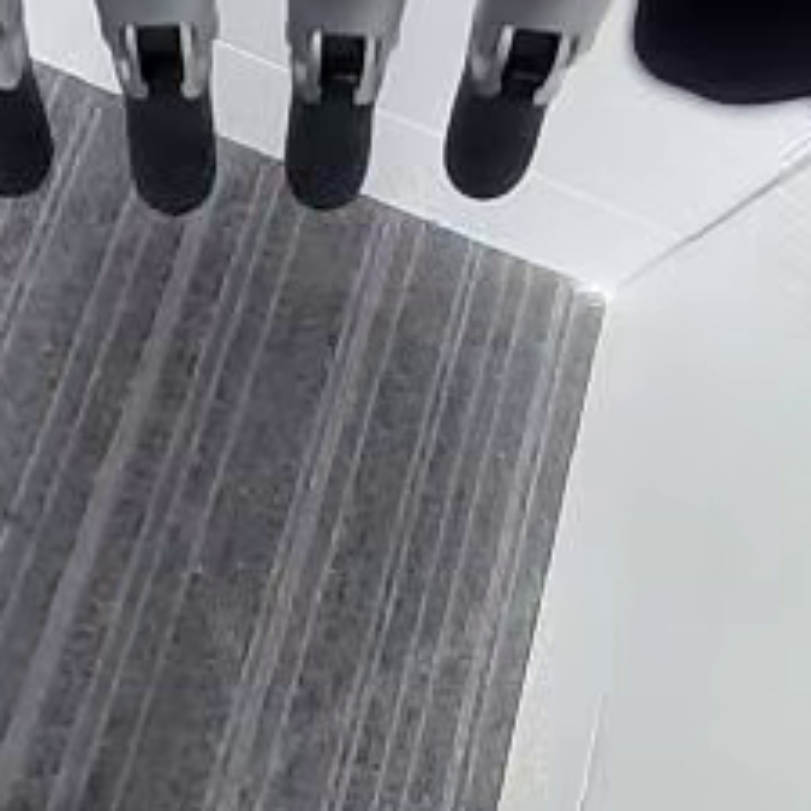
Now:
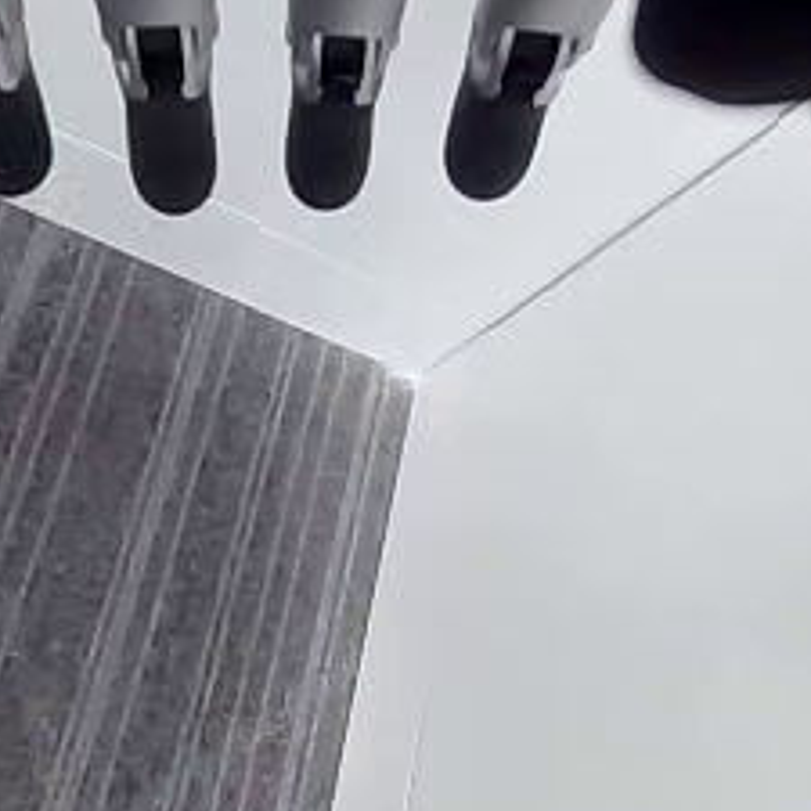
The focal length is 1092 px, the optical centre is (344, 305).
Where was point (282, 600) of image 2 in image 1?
[463, 524]
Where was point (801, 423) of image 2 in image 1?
out of view
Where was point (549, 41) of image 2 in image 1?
on the gripper
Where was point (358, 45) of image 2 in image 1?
on the gripper
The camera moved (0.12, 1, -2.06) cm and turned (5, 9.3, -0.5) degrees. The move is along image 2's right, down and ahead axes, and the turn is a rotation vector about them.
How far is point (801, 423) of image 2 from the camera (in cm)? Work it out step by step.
In image 1: out of view, so can't triangulate
Depth by eye ~ 40.1 cm
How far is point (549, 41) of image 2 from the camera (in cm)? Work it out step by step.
In image 1: it moves with the camera, so can't triangulate
Depth by eye ~ 14.5 cm
